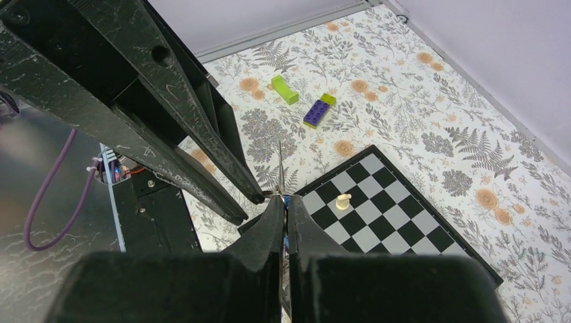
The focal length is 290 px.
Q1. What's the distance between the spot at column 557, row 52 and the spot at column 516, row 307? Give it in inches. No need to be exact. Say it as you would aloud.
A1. Eighteen inches.

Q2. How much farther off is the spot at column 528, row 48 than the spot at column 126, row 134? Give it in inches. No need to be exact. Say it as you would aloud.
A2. Eighteen inches.

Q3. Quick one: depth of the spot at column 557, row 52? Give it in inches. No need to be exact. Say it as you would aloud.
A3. Twenty-one inches.

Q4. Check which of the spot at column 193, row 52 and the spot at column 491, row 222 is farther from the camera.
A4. The spot at column 193, row 52.

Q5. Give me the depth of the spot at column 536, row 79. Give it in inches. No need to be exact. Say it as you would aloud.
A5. Twenty-three inches.

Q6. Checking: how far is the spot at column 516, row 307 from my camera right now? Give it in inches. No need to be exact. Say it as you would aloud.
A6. Eighteen inches.

